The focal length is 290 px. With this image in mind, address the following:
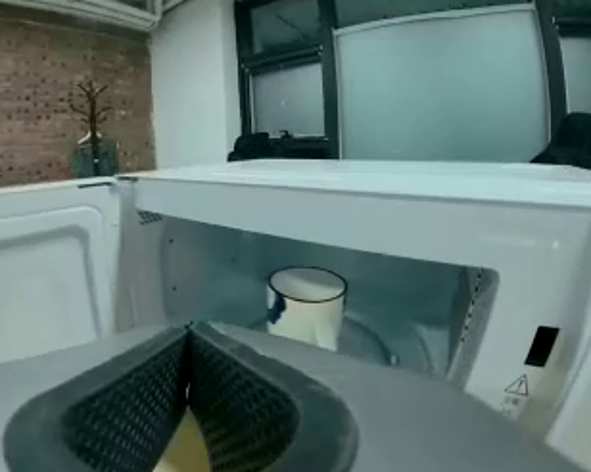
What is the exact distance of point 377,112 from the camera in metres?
2.493

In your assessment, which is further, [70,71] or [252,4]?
[252,4]

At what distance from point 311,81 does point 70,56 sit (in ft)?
8.155

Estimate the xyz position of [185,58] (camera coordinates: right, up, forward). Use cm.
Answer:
(-110.5, 194.5, 263.6)

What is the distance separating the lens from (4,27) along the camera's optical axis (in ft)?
4.135

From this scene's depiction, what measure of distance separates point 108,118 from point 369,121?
8.837ft

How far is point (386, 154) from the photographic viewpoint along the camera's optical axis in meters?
2.581

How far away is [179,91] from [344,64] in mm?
1792

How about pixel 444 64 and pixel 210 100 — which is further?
pixel 210 100

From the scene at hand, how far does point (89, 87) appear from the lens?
220.5 centimetres

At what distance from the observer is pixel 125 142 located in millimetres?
2804

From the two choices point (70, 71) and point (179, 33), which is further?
point (179, 33)

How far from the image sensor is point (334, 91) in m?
2.490

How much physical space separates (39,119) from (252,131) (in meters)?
2.229

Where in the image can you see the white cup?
(304,311)

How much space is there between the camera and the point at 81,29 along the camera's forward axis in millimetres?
1941

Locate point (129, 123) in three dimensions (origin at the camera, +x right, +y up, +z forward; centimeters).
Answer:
(-186.2, 128.5, 278.8)

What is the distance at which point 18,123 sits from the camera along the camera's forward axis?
65.87 inches
